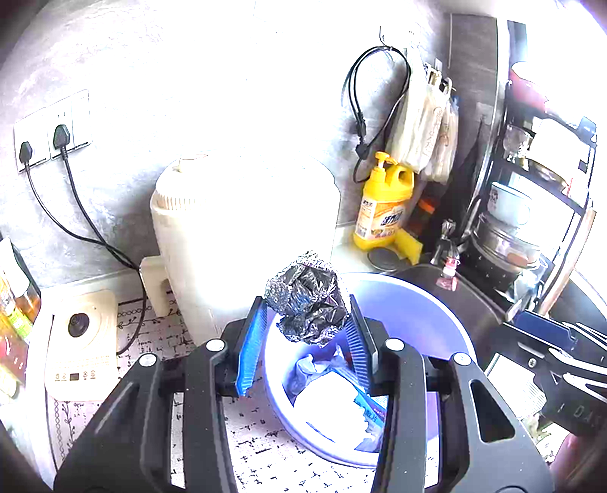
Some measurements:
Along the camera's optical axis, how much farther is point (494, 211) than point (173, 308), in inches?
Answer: 4.0 inches
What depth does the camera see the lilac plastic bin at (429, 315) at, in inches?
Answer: 8.8 inches
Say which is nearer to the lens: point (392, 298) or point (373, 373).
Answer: point (373, 373)
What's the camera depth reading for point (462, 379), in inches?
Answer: 2.0 inches
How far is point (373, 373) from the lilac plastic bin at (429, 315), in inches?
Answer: 7.8 inches
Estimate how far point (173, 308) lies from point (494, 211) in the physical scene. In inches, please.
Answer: 30.9 inches
